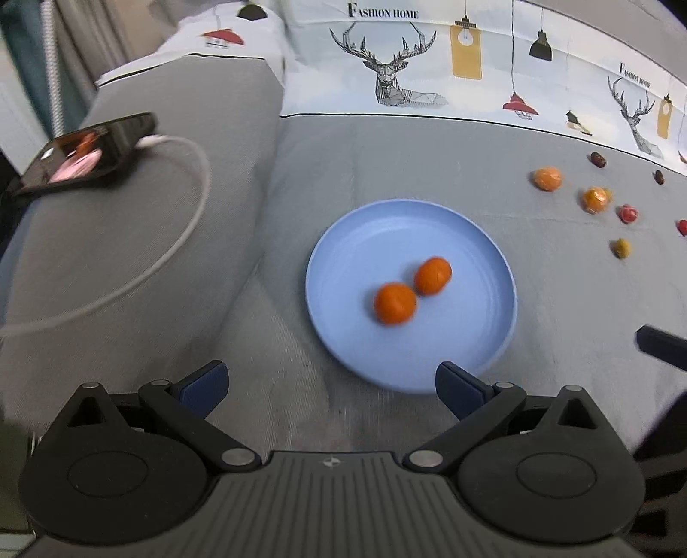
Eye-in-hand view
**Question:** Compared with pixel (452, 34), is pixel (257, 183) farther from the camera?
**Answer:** no

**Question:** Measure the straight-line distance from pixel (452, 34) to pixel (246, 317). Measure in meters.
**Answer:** 0.586 m

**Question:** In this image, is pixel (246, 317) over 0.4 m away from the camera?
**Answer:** no

